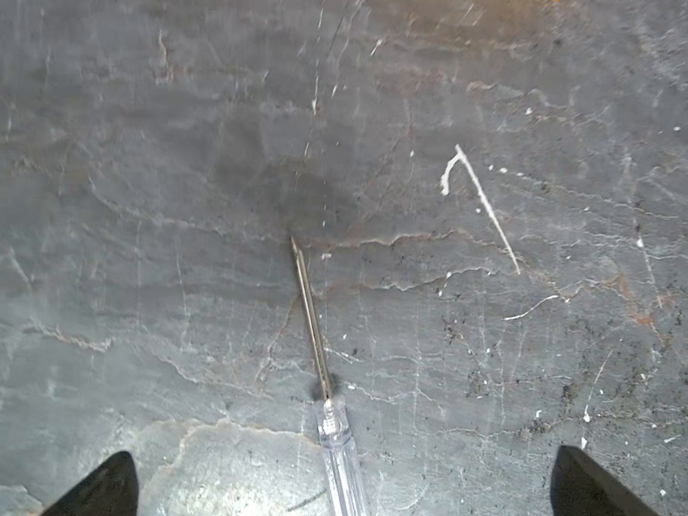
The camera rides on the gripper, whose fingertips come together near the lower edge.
would 33 mm of forward travel leave the gripper short of the screwdriver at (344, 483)
Format: JSON
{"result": true}
How far left or right should I steer the arm to line up with the screwdriver, in millimeters? Format: JSON Count right as positive.
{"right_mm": 1}
